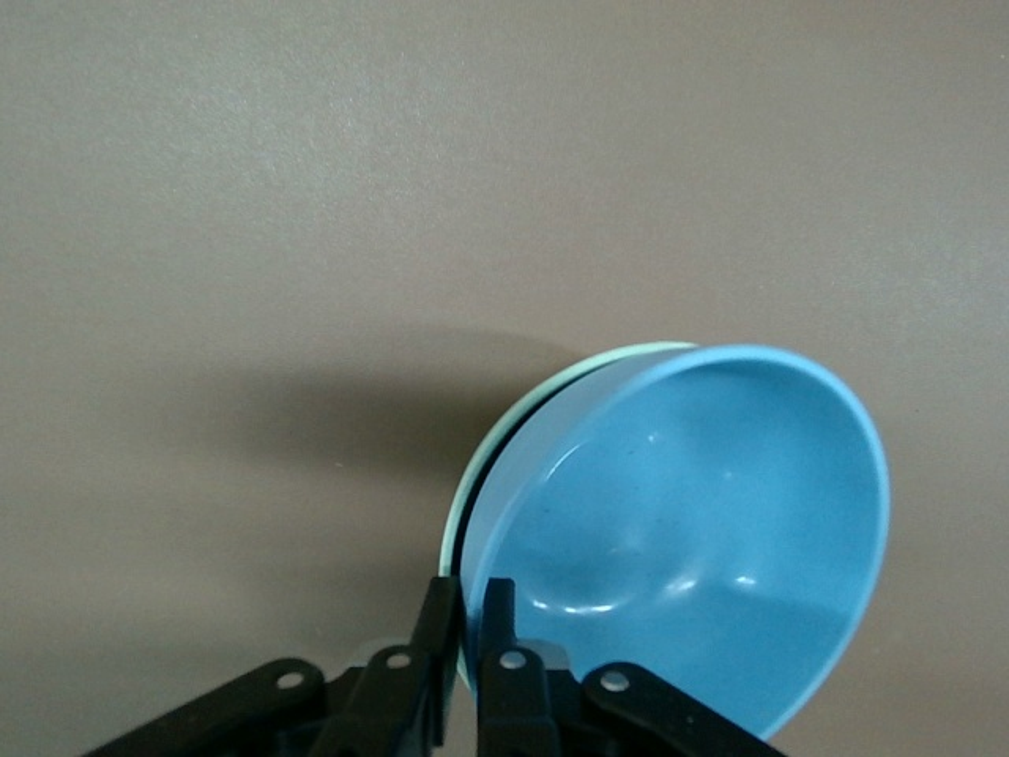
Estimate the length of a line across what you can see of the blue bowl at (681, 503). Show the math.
True size ~ 12.9 cm
Opposite edges: (466, 475), (878, 567)
Size in the image = sqrt((878 - 466)**2 + (567 - 475)**2) = 422 px
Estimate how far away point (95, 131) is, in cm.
18.6
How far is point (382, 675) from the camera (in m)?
0.113
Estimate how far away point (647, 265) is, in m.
0.225
